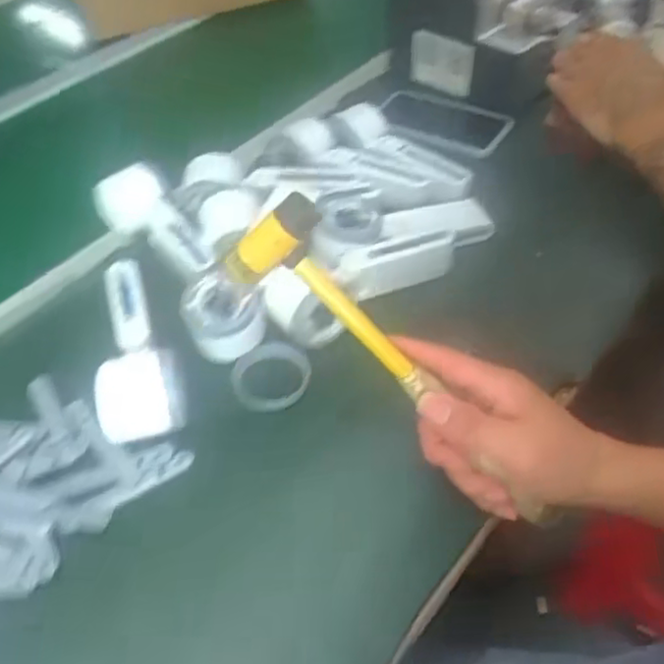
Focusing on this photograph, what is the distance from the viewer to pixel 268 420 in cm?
50.6

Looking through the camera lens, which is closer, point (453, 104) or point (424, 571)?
point (424, 571)

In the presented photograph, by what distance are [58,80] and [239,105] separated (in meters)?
0.300

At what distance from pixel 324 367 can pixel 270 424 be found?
0.200ft

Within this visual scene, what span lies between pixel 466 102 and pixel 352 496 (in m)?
0.499

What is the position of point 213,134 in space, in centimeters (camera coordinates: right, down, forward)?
(-20.2, -33.9, 116.2)

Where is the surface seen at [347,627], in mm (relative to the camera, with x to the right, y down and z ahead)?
(9, 177, 429)

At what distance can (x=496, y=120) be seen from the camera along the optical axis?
2.482ft

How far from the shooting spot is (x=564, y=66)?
0.695 meters

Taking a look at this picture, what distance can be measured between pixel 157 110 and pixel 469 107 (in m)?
0.524

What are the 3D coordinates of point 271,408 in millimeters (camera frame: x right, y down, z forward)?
(-45, 56, 513)

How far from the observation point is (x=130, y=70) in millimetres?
965

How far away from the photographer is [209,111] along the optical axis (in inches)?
43.93

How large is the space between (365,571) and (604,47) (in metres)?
0.566

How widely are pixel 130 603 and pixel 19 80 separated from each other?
3.027ft

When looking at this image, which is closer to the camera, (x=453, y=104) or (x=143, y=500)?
(x=143, y=500)

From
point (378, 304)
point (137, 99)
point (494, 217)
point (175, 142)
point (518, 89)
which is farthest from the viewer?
point (175, 142)

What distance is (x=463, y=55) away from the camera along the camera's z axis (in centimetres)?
77.7

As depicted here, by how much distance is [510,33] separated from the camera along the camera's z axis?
73.6 cm

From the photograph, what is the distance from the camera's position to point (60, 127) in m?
1.000

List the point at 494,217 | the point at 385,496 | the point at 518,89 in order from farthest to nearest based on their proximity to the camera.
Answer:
the point at 518,89 > the point at 494,217 > the point at 385,496

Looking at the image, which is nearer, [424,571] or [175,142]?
[424,571]

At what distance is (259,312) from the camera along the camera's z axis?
536 millimetres
